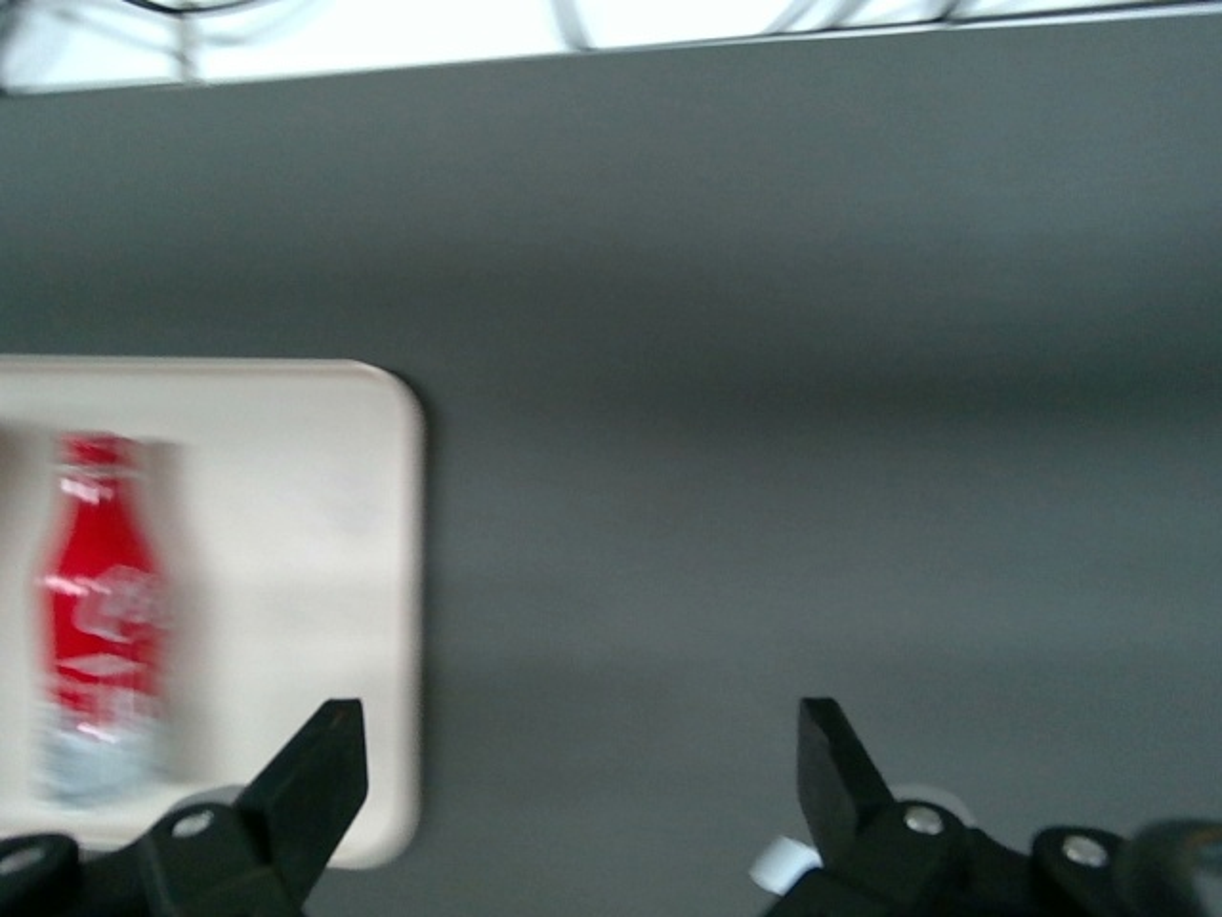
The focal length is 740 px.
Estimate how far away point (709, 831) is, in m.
0.39
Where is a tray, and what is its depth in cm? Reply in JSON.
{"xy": [281, 486], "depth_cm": 40.3}
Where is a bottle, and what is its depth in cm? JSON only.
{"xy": [100, 583], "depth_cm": 38.0}
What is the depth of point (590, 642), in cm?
39.2
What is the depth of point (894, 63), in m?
0.39
